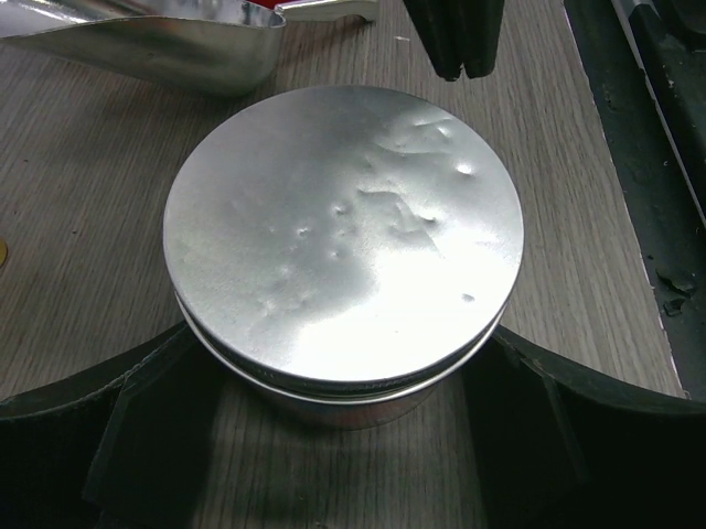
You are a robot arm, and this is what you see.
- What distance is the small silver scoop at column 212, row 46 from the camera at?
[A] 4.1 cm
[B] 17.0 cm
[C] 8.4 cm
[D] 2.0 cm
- [B] 17.0 cm
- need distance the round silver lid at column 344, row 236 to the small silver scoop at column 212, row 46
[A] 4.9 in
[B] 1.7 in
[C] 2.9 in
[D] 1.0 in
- [A] 4.9 in
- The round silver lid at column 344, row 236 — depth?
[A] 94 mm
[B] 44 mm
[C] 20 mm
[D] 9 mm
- [A] 94 mm
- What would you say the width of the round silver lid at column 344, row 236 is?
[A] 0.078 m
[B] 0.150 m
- [A] 0.078 m
